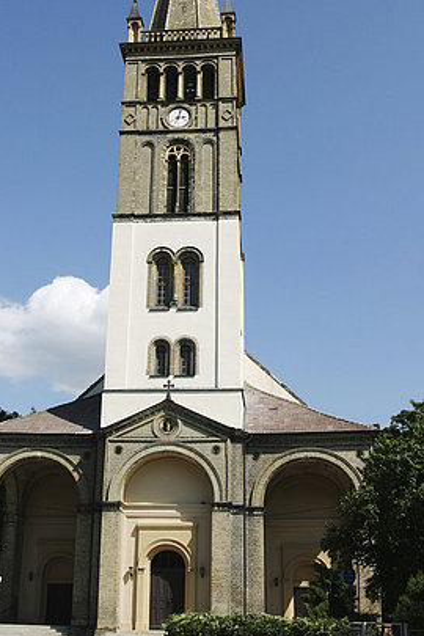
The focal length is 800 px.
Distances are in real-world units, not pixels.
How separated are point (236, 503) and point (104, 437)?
6.28m

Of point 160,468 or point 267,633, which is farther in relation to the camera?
point 160,468

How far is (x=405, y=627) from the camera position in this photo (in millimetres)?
16671

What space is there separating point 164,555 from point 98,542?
3012mm

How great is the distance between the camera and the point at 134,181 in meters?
38.5

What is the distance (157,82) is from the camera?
1598 inches

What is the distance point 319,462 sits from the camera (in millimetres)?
34670

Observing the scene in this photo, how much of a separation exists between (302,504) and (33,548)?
12.7 meters

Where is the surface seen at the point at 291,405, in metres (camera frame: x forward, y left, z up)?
(37.42, -3.67, -4.07)

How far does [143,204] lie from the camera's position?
38.1m

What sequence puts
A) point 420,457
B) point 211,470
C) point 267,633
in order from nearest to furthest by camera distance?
point 267,633 → point 420,457 → point 211,470

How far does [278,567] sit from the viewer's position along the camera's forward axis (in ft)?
119

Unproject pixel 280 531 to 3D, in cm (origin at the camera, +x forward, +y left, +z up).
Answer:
(3678, -308, -967)

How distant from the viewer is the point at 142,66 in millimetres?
40708

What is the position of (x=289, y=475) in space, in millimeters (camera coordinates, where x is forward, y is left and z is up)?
(37058, -3549, -7181)

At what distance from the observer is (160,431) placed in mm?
34319

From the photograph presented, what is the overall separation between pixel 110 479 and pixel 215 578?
19.3 ft

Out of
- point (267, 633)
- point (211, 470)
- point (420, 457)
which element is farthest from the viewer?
point (211, 470)

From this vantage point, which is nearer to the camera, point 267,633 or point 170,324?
point 267,633

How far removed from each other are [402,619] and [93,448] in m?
19.9

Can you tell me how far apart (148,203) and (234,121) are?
5943 mm

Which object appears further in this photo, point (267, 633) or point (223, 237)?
point (223, 237)

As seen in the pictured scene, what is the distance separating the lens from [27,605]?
3689cm
